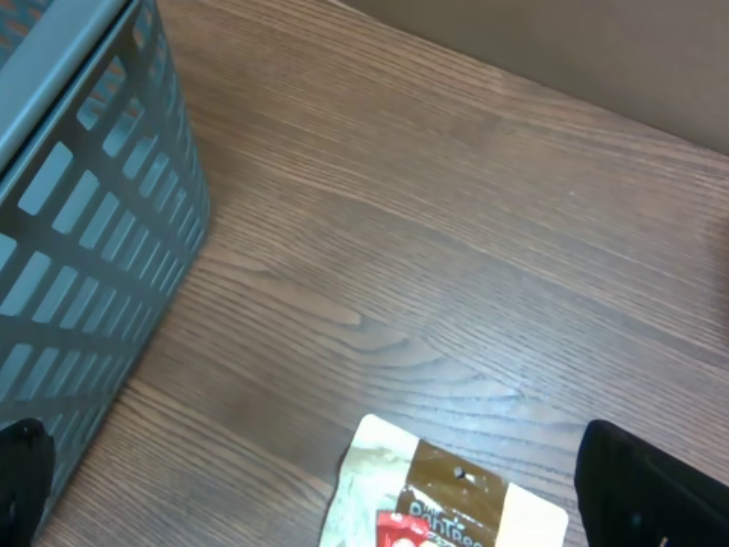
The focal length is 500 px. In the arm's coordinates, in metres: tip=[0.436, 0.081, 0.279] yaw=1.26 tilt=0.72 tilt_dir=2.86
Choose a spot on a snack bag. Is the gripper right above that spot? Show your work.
Snack bag: pixel (451, 490)
Where the gripper would land: (315, 420)
Error right in the picture ≈ 0.097 m
Error up in the picture ≈ -0.047 m
Picture right, in the arm's axes = (cos(yaw), sin(yaw)) = (cos(1.26), sin(1.26)) = (0.306, 0.952)
Picture up, in the arm's axes = (-sin(yaw), cos(yaw)) = (-0.952, 0.306)
Move = error right × picture right + error up × picture up = 0.097 × (0.306, 0.952) + (-0.047) × (-0.952, 0.306) = (0.074, 0.078) m
Goal = tip + move = (0.436, 0.081) + (0.074, 0.078) = (0.510, 0.159) m
Length of the move = √(0.074² + 0.078²) = 0.108 m
Lined up (within 0.02 m)? 0.108 ≥ 0.02, so no
